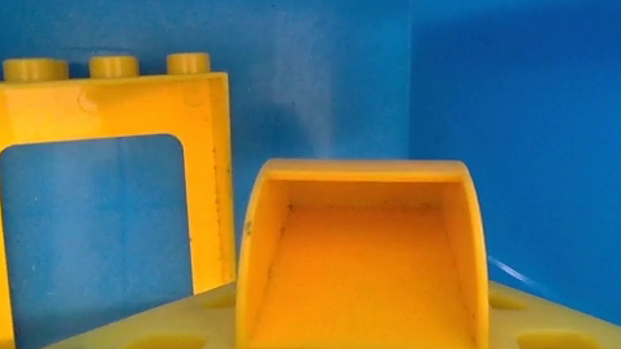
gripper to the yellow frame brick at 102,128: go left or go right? Left.
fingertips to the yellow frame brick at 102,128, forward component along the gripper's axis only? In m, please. 0.045 metres.
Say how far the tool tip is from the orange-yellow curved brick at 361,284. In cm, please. 2.3 centimetres.
